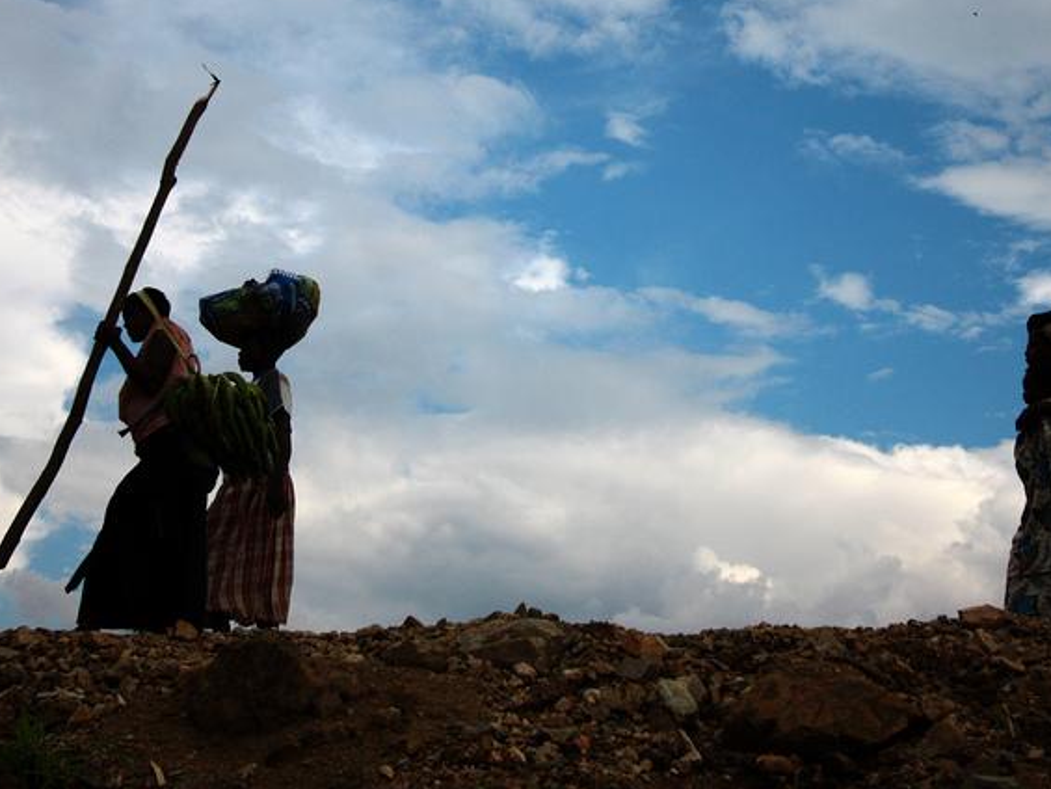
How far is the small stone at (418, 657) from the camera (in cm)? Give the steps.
Edges: (380, 653), (449, 661)
Physical span: about 30.9 cm
Apparent span = sqrt((449 - 380)^2 + (661 - 653)^2) = 69 px
Focal length: about 1370 px
Distance = focal length * physical span / apparent span = 1370 * 30.9 / 69 = 613.5 cm
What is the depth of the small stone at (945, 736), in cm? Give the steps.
Edges: (920, 739), (973, 739)
Physical span: about 20.0 cm
Apparent span = 973 - 920 = 53 px
Distance = focal length * physical span / apparent span = 1370 * 20.0 / 53 = 517.0 cm
